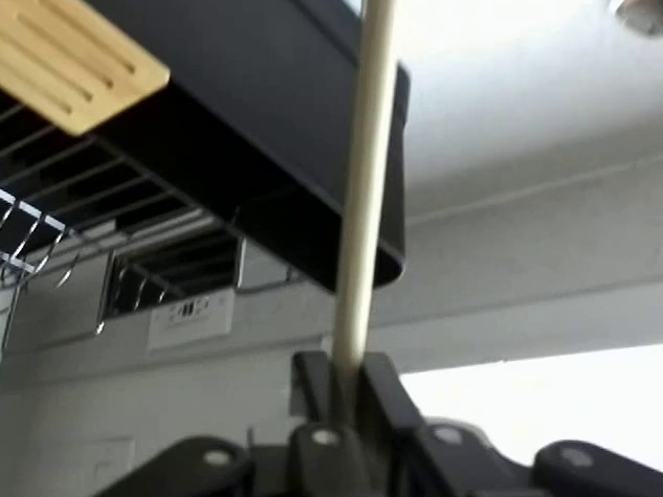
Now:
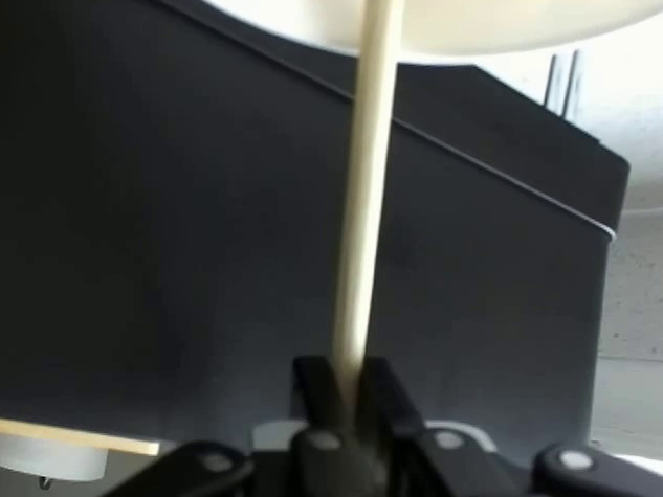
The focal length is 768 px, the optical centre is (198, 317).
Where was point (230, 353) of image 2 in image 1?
[207, 43]
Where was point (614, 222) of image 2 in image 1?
[407, 102]
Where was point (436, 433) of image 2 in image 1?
on the gripper
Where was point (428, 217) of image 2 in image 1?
[305, 38]
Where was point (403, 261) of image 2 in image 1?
[293, 53]
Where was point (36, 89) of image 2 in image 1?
out of view
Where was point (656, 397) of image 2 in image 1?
[444, 338]
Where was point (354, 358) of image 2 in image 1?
on the gripper
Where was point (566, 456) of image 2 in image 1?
on the gripper
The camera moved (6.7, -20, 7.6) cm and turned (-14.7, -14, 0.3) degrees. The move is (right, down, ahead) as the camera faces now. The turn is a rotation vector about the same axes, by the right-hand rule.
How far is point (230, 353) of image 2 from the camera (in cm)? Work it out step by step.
Match in image 1: (207, 43)
Lens distortion: small
With the camera's turn undone = (207, 43) rotated by (14.7, 14, -0.3) degrees = (413, -225)
Shift in y = -225 - 353 = -578 px
Pixels from centre = -225 - 317 = -542 px
Depth = (focal length × move down - pixels from centre × move ahead) / shift = (768 × (-20) - (-542) × 7.6) / (-578) = (-15360 - (-4119.2)) / (-578) = -11240.8 / (-578) = 19.4 cm
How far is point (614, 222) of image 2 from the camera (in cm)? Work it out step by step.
Match in image 1: (407, 102)
Lens distortion: small
With the camera's turn undone = (407, 102) rotated by (14.7, 14, -0.3) degrees = (669, -177)
Shift in y = -177 - 222 = -399 px
Pixels from centre = -177 - 317 = -494 px
Depth = (focal length × move down - pixels from centre × move ahead) / shift = (768 × (-20) - (-494) × 7.6) / (-399) = (-15360 - (-3754.4)) / (-399) = -11605.6 / (-399) = 29.1 cm
